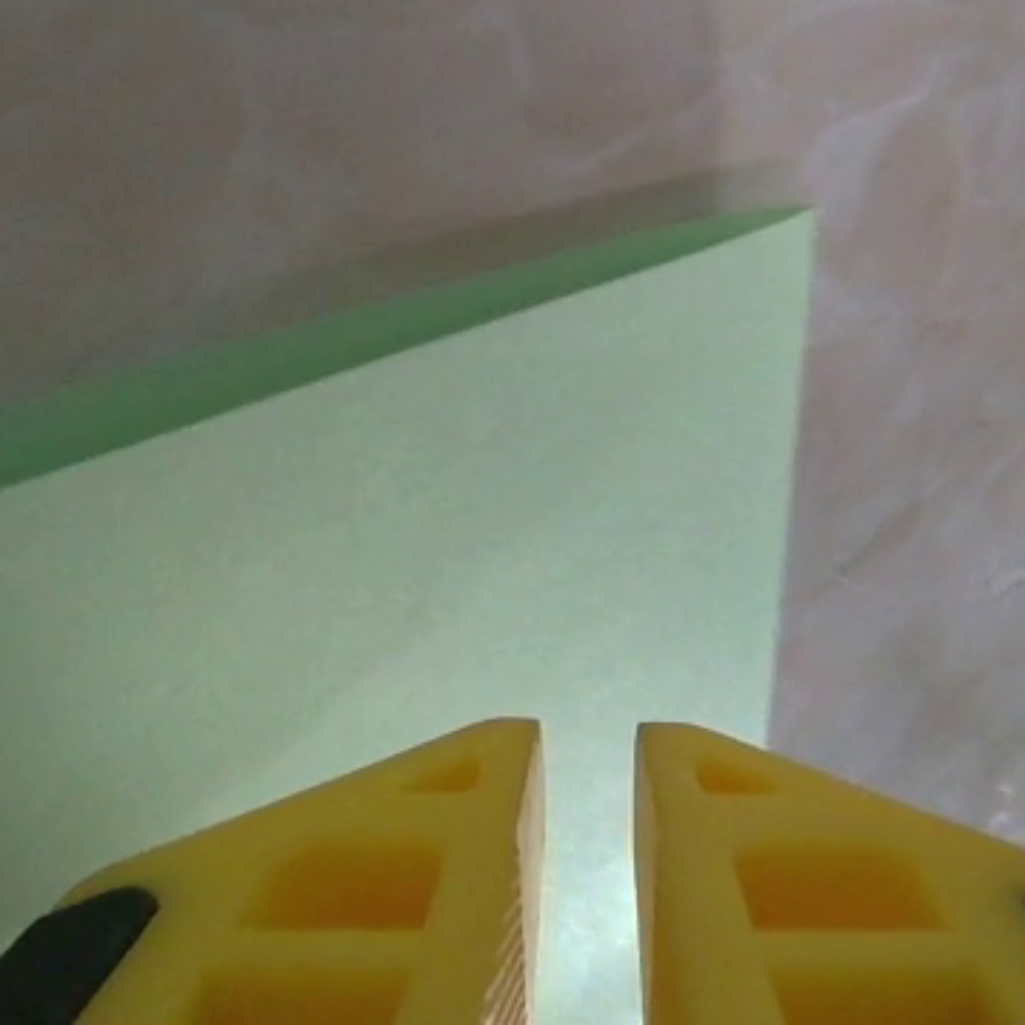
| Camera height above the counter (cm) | 8.3 |
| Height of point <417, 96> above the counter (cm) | 0.0 |
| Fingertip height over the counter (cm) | 2.8 |
